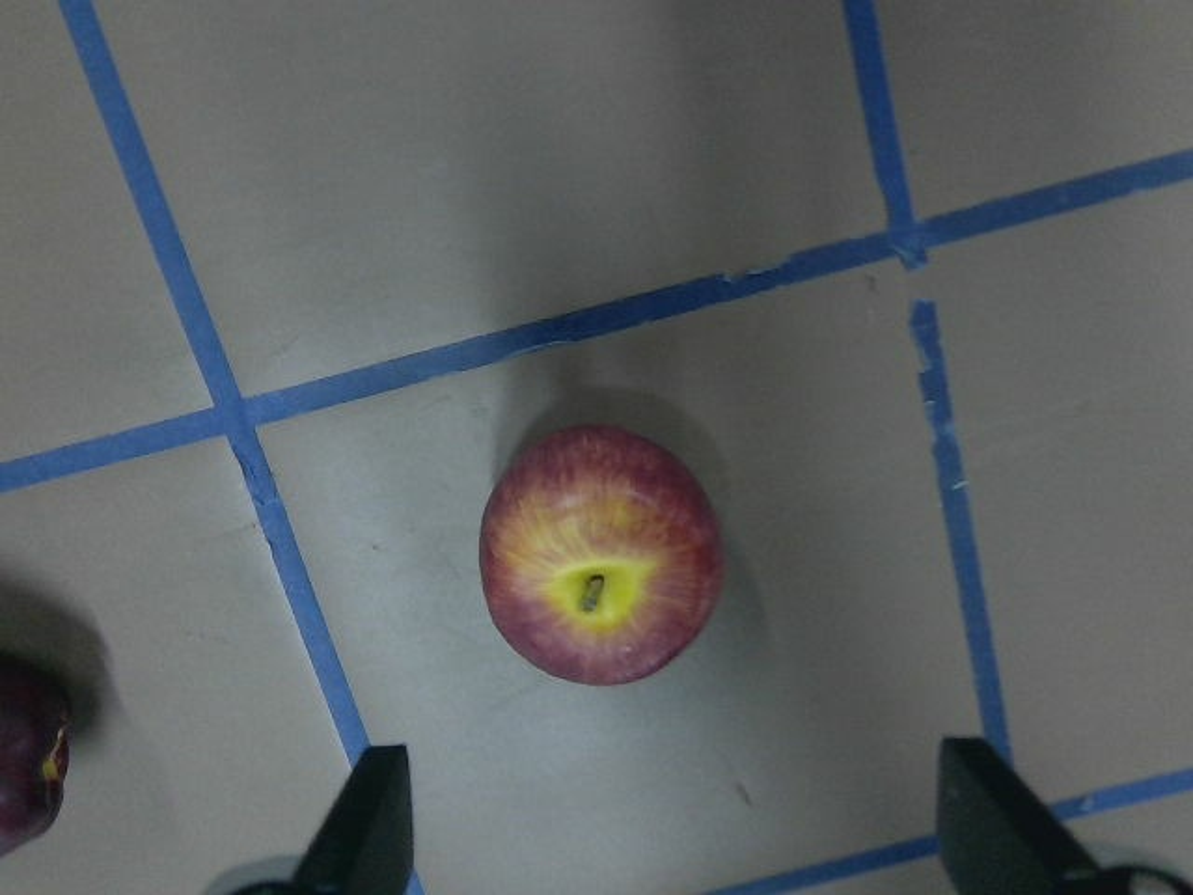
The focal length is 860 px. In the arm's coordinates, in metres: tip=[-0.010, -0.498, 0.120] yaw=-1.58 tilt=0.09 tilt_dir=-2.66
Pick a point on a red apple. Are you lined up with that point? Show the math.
Red apple: pixel (603, 567)
Where the gripper would land: (633, 589)
Error right in the image ~ -0.009 m
Error up in the image ~ 0.007 m
Image right, in the arm's axes = (cos(yaw), sin(yaw)) = (cos(-1.58), sin(-1.58)) = (-0.009, -1.000)
Image up, in the arm's axes = (-sin(yaw), cos(yaw)) = (1.000, -0.009)
Move = error right * image right + error up * image up = -0.009 * (-0.009, -1.000) + 0.007 * (1.000, -0.009) = (0.007, 0.009) m
Target = tip + move = (-0.010, -0.498) + (0.007, 0.009) = (-0.003, -0.489) m
Length of the move = sqrt(0.007**2 + 0.009**2) = 0.011 m
Lined up (within 0.02 m)? 0.011 < 0.02, so yes
